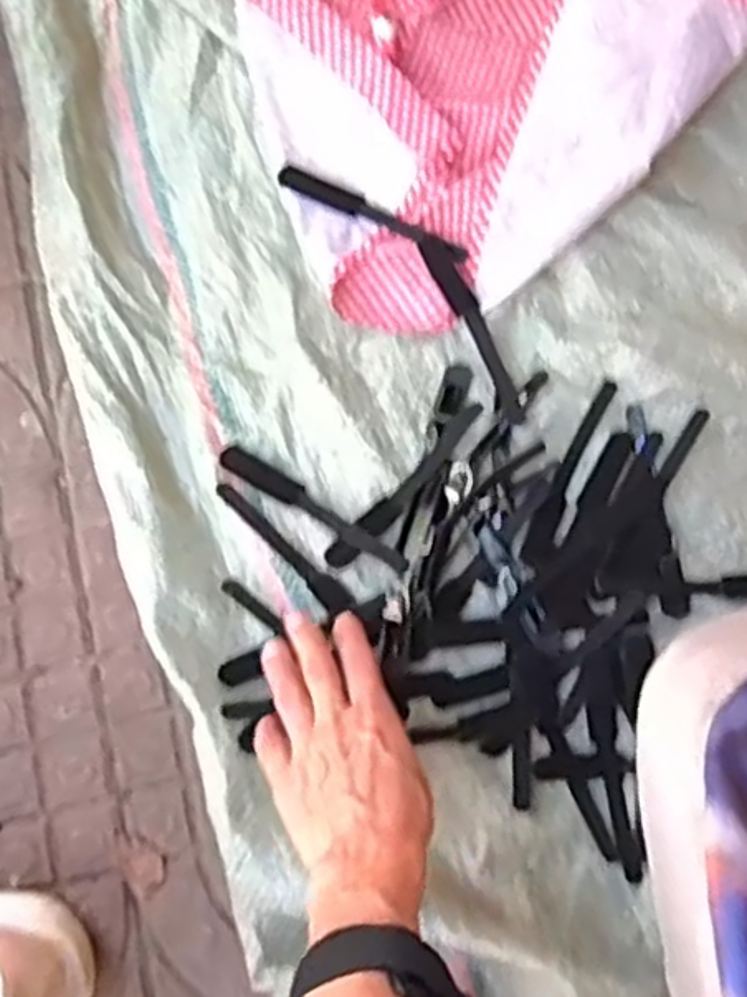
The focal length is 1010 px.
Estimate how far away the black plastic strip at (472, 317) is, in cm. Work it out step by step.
Edges: (426, 233), (522, 421)
Physical span ≈ 13.2 cm
Span in pixels = √((522 - 426)² + (421 - 233)²) = 211 px
Depth = focal length · physical span / span in pixels = 1010 · 13.2 / 211 = 63.2 cm
